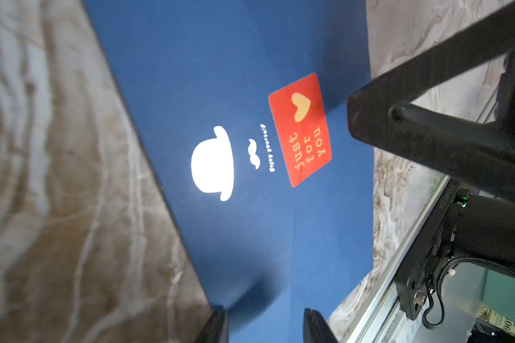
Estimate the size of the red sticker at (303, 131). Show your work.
Real size ≈ 3.8 cm
Opposite edges: (291, 83), (314, 172)
Apparent size = √((314 - 291)² + (172 - 83)²) = 92 px
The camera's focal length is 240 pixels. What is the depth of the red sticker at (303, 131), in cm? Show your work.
Depth = focal length × real size / apparent size = 240 × 3.8 / 92 = 9.9 cm
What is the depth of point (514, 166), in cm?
6.6
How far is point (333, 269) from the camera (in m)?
0.14
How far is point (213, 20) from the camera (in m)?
0.07
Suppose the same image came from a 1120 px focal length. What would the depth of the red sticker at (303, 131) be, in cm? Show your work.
Depth = focal length × real size / apparent size = 1120 × 3.8 / 92 = 46.3 cm
